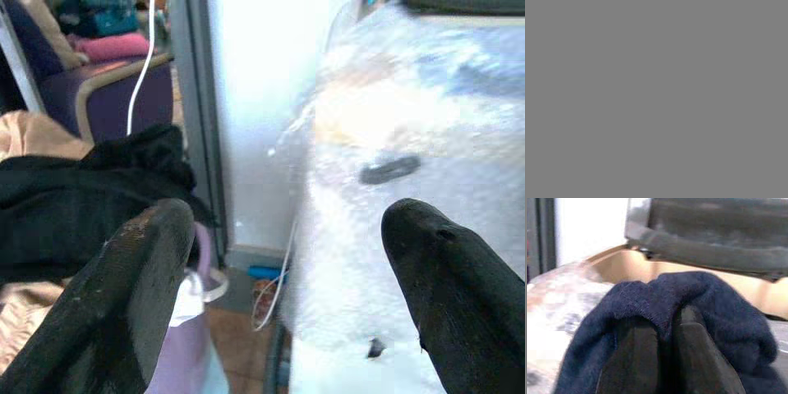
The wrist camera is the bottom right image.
Which is at a greater distance from the camera, the raised lid seen at (728, 226) or the surface at (542, 321)?
The raised lid seen at (728, 226).
Which is closest to the camera between the surface at (590, 377) and the surface at (759, 297)?
The surface at (590, 377).
I'm wondering how far the surface at (590, 377) is from the raised lid seen at (728, 226).
~442 mm.
Where along the depth axis is the surface at (732, 238), counting from the camera?
~463 mm.
What's the camera depth reading for the surface at (786, 248)?
~440 mm.
For this image, determine the depth of the surface at (694, 238).
~482 mm.
